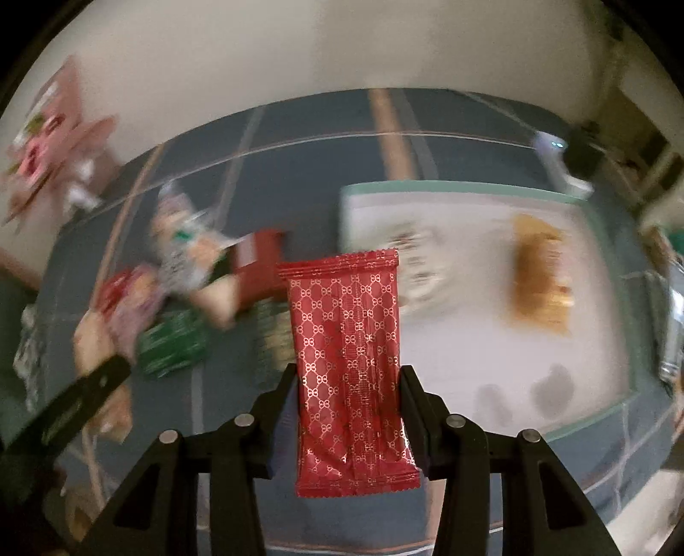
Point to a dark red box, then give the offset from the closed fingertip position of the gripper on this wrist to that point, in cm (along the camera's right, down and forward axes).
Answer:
(261, 261), offset (-7.6, -7.2, 9.4)

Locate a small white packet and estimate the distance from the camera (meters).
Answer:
[421, 265], 0.214 meters

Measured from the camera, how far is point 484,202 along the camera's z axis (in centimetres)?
24.7

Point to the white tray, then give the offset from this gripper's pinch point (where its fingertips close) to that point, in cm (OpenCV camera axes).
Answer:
(470, 190), offset (13.0, -15.3, 10.8)

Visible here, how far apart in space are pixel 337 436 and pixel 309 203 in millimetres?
238

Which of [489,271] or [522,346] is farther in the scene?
[489,271]

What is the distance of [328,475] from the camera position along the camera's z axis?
0.094 m

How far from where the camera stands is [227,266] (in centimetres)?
22.3

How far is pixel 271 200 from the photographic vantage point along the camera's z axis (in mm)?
279

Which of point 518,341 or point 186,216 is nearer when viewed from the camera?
point 518,341

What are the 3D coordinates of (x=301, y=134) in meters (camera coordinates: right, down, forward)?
(-0.066, -0.244, 0.323)

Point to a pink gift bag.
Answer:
[47,141]

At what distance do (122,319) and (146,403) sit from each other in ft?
0.306

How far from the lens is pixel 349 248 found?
0.240 meters

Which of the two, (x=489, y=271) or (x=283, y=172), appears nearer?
(x=489, y=271)

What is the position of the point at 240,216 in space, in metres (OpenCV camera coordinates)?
(-0.123, -0.099, 0.276)

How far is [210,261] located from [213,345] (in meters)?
0.079

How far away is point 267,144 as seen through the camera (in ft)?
1.060

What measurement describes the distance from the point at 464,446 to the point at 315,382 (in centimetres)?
6.3

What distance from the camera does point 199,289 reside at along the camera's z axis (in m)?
0.217

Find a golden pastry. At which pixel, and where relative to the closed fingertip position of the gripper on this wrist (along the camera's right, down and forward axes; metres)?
[541,280], offset (0.160, -0.054, 0.043)

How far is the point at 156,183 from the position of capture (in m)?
0.336

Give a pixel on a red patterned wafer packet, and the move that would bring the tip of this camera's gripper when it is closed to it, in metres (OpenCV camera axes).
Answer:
[349,359], offset (0.000, -0.013, -0.025)
